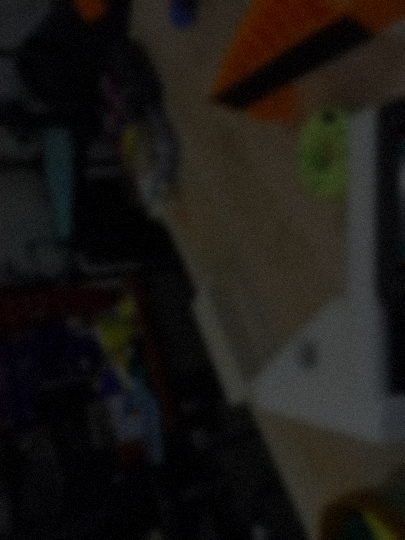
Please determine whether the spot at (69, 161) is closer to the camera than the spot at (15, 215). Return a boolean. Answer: True
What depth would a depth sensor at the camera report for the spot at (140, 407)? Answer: 1.71m
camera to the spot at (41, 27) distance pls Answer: 1.54m
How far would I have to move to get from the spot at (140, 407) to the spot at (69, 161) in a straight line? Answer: 1.15m
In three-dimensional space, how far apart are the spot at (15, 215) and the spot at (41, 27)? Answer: 1.48m
